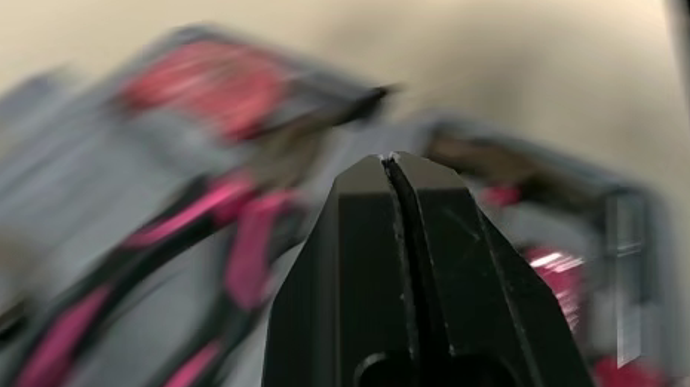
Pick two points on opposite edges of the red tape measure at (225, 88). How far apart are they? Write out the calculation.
Physical span ≈ 6.2 cm
Endpoints: (153, 64), (276, 105)
Span in pixels = √((276 − 153)² + (105 − 64)²) = 130 px
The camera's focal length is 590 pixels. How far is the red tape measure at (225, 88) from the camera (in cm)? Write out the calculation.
Distance = focal length × physical span ÷ span in pixels = 590 × 6.2 ÷ 130 = 28.1 cm
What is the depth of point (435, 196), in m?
0.075
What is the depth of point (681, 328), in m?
0.200
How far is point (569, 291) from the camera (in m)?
0.207
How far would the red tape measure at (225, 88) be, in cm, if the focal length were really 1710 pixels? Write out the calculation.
Distance = focal length × physical span ÷ span in pixels = 1710 × 6.2 ÷ 130 = 81.6 cm
